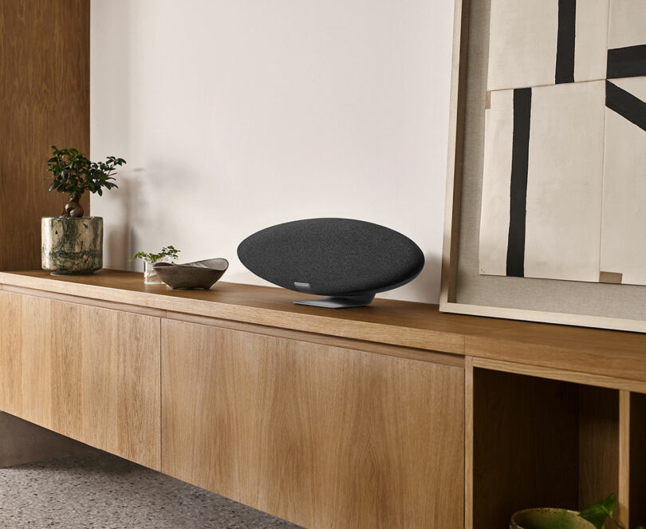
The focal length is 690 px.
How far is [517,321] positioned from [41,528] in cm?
141

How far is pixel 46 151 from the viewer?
7.91ft

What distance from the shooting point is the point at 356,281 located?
1.37 metres

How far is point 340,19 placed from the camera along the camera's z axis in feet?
5.66

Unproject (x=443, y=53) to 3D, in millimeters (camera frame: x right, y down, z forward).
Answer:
(268, -466, 1532)

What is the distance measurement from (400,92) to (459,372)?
771 mm

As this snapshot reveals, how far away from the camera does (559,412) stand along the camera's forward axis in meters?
1.29

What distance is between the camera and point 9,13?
231 centimetres

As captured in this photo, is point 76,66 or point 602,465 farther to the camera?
point 76,66

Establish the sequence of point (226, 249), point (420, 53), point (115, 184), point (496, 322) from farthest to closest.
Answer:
1. point (115, 184)
2. point (226, 249)
3. point (420, 53)
4. point (496, 322)

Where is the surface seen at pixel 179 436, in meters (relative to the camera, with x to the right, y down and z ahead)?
(-0.33, 0.39, 1.58)

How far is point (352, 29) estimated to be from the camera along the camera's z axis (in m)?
1.70

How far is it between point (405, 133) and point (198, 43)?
82 centimetres

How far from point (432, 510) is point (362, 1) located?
3.86ft

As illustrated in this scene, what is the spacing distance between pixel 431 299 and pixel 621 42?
0.66m

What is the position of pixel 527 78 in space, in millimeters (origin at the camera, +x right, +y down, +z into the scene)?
(383, -348, 1296)

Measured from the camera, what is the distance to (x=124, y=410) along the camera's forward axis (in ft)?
5.65

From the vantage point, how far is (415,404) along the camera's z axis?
45.2 inches

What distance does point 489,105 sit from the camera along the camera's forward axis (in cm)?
135

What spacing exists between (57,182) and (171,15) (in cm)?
64

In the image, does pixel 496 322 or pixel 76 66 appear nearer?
pixel 496 322

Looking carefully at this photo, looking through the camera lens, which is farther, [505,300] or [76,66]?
[76,66]

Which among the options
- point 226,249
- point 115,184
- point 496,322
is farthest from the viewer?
point 115,184
